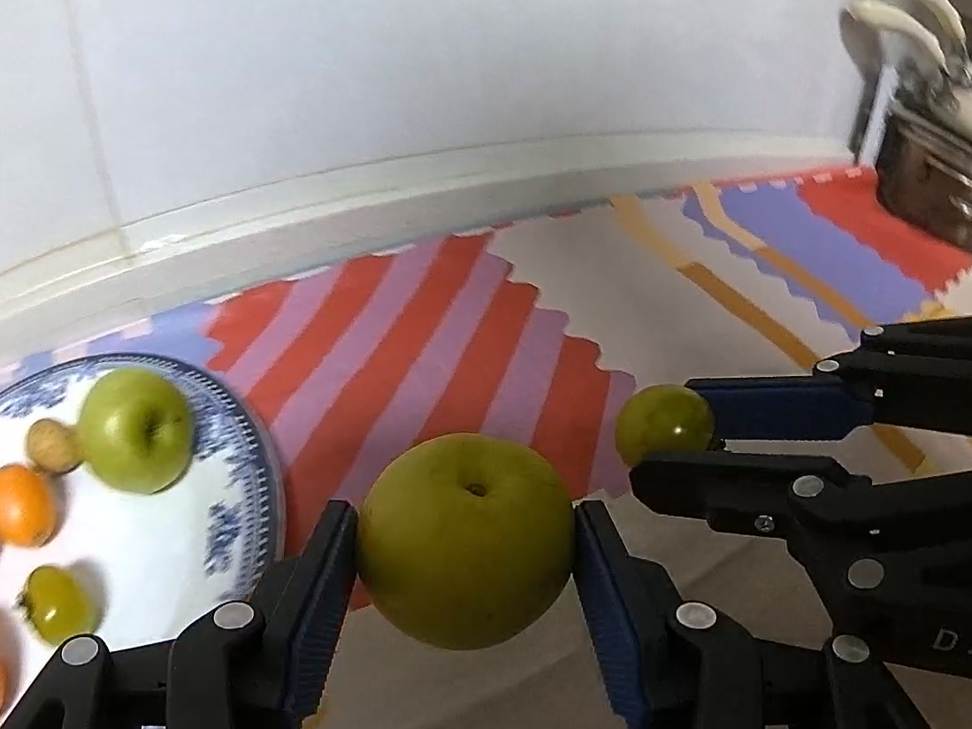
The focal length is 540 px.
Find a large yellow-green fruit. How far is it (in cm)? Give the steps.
Position in the image: (467, 522)
Opposite edges: (357, 541), (572, 541)
Size in pixels = 572 - 357 = 215 px
Actual size ≈ 4.5 cm
Distance from the camera = focal length × actual size / size in pixels = 540 × 4.5 / 215 = 11.3 cm
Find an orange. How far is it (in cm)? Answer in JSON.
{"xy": [19, 502], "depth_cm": 15.4}
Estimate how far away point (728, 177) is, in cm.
41.0
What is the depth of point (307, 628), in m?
0.077
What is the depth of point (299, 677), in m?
0.069
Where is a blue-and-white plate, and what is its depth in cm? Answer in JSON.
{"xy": [162, 557], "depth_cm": 17.0}
